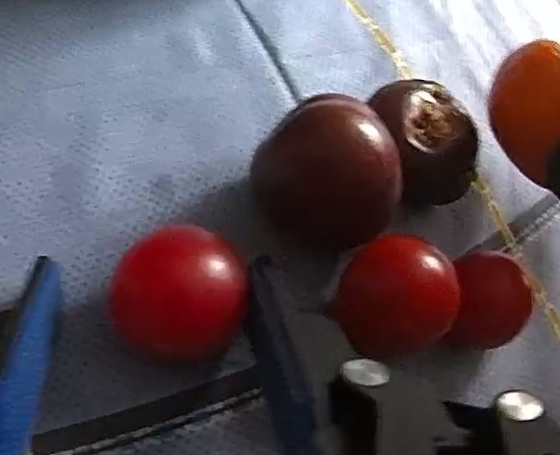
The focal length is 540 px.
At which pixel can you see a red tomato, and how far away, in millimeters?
(176, 293), 105 millimeters

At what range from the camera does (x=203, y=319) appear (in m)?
0.107

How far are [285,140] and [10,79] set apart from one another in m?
0.089

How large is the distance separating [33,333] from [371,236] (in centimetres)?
8.4

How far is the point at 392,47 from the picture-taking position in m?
0.197

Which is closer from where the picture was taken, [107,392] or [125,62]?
[107,392]

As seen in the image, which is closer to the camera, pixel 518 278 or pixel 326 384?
pixel 326 384

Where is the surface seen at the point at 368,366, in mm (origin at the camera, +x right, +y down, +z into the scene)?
(16, 24, 89)

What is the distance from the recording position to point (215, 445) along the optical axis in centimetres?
11.8

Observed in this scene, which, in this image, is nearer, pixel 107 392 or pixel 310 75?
pixel 107 392

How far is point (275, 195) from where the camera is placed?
5.11 inches

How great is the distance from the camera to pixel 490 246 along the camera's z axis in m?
0.167

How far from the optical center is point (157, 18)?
0.564 feet

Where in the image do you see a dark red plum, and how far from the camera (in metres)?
(326,171), 0.124 metres

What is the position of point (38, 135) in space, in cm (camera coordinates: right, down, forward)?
(-6.8, -2.5, 14.0)

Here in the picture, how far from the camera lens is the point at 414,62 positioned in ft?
0.645

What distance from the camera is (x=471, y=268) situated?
13.7 centimetres

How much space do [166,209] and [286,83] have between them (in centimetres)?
6.3
